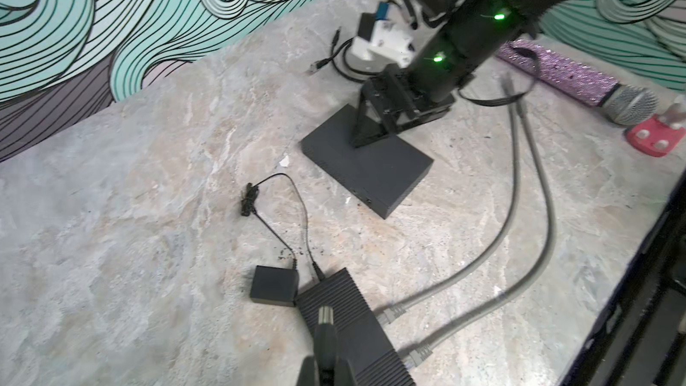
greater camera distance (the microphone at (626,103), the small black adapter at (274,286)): the microphone
